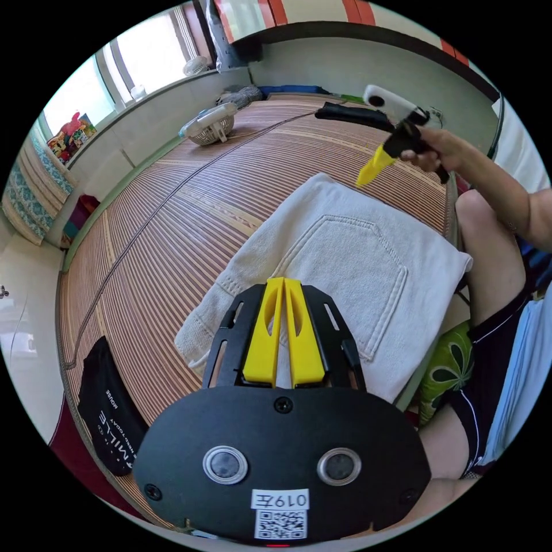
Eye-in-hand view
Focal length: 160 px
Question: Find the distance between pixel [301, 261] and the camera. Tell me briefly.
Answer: I'd estimate 24.7 centimetres.

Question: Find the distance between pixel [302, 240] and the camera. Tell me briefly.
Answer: I'd estimate 25.6 centimetres.

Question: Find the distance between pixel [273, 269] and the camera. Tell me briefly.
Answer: I'd estimate 24.1 centimetres.

